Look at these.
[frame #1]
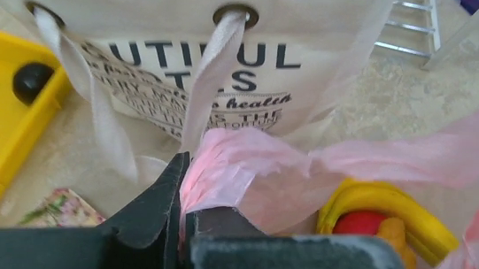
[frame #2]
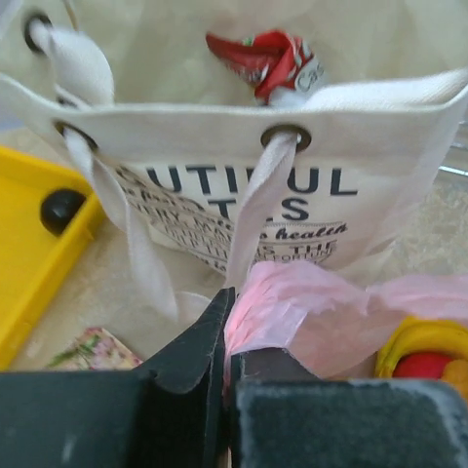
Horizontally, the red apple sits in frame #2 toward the right.
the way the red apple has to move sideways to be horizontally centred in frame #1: left.
